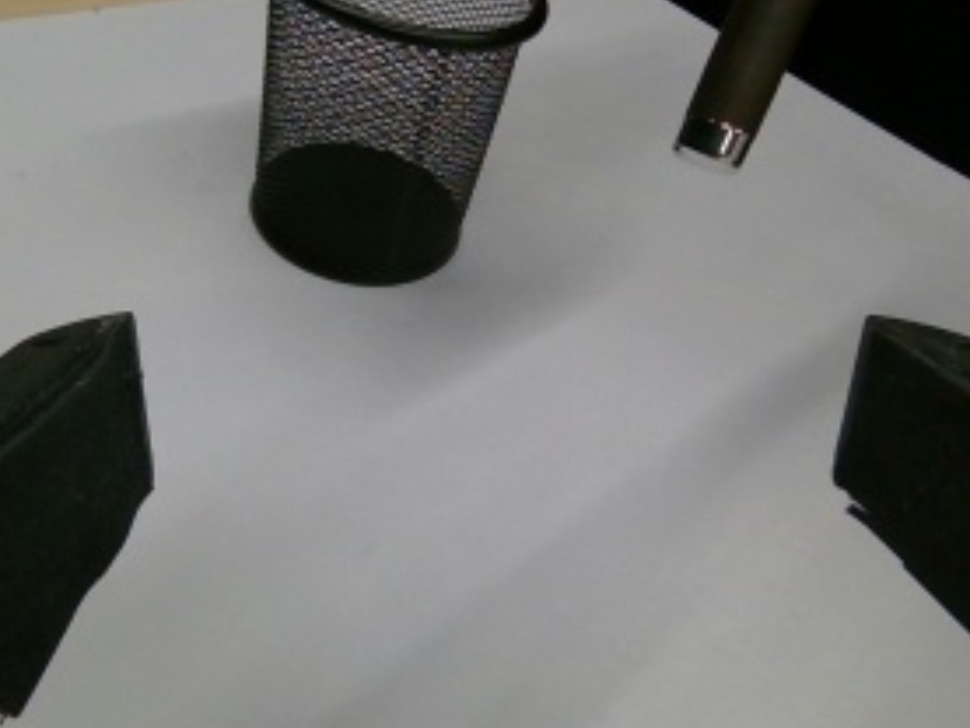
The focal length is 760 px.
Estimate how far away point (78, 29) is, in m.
0.350
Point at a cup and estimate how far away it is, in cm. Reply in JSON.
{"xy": [393, 103], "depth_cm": 22.7}
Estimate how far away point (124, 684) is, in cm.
17.0
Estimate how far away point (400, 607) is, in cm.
19.8
